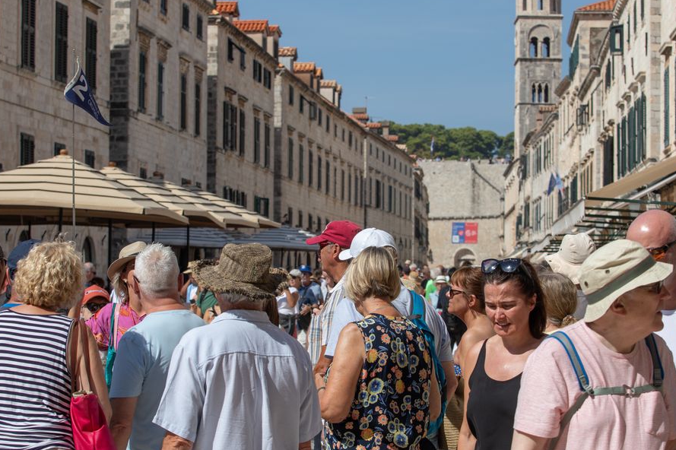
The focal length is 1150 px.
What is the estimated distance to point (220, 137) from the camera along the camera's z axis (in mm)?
39306

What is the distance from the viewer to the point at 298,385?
14.8 ft

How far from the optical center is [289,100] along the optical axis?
50411mm

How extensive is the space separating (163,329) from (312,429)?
0.92 metres

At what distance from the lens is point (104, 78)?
28806mm

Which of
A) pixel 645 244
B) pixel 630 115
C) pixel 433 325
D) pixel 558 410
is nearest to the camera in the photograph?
pixel 558 410

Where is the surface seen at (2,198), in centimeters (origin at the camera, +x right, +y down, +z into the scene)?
(-392, -31, 1350)

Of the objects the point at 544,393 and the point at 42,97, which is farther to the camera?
the point at 42,97

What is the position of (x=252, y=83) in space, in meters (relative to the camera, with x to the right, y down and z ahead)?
(-3.29, -5.41, 44.12)

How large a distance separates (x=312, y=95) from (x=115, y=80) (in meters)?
24.5

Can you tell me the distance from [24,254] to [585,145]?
40.4 meters

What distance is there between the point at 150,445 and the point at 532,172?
231ft

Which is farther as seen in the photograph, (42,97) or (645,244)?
(42,97)

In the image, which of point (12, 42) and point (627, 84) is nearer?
point (12, 42)

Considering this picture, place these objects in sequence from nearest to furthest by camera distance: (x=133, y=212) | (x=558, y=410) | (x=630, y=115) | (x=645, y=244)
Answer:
(x=558, y=410), (x=645, y=244), (x=133, y=212), (x=630, y=115)

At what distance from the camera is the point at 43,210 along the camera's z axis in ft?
53.5

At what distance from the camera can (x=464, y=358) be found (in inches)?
239

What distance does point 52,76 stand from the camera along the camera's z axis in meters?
25.5

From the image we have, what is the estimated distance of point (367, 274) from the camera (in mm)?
4998

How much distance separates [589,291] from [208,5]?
35.1m

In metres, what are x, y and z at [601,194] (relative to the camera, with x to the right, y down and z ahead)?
(4.20, -0.48, 18.26)

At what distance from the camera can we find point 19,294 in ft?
15.1

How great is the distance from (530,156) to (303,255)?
28023mm
